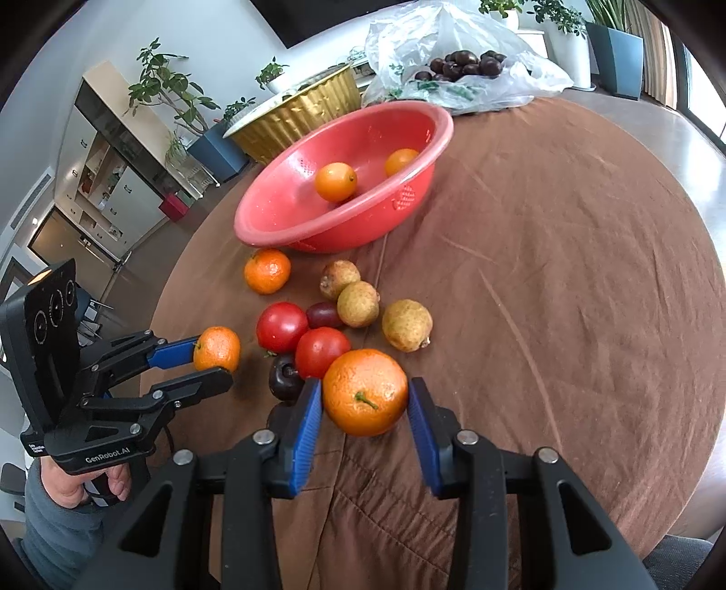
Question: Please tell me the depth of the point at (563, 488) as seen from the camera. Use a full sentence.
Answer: Relative to the camera, the point at (563, 488) sits at a depth of 5.1 cm.

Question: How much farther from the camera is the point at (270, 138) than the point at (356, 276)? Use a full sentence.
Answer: From the camera, the point at (270, 138) is more distant than the point at (356, 276) by 14.1 cm.

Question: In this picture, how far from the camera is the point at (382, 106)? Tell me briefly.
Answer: The point at (382, 106) is at a depth of 21.8 cm.

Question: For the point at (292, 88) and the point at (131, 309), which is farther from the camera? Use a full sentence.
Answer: Of the point at (292, 88) and the point at (131, 309), the one with the larger depth is the point at (131, 309).

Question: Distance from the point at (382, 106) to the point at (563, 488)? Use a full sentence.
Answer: The straight-line distance between the point at (563, 488) and the point at (382, 106) is 30.6 cm.

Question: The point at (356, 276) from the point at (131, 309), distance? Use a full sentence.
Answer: The 3D distance between the point at (356, 276) and the point at (131, 309) comes to 289.2 cm.

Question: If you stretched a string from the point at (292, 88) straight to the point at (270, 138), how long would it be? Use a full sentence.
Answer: The vector from the point at (292, 88) to the point at (270, 138) has a length of 22.3 cm.

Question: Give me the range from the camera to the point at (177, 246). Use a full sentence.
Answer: The point at (177, 246) appears at a camera distance of 201.2 cm.

